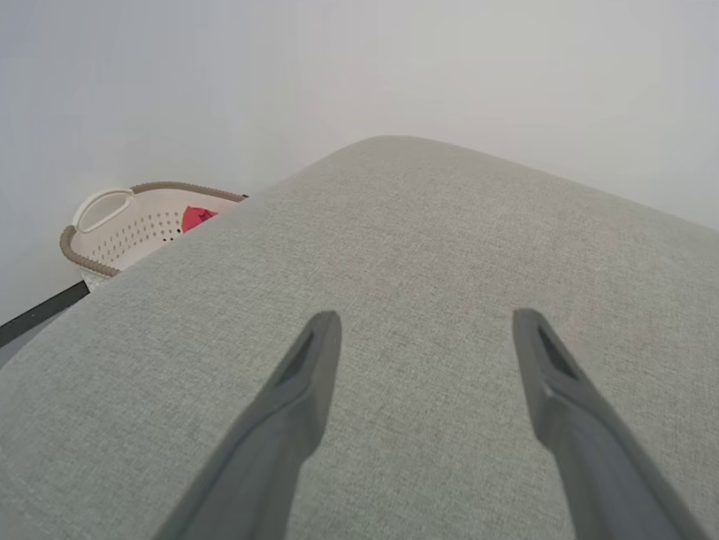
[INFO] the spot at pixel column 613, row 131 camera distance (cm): 59
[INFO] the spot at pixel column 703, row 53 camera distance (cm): 49
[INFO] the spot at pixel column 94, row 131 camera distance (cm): 70
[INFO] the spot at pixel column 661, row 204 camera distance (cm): 60
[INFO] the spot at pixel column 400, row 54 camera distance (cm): 71
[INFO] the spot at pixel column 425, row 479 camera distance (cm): 20
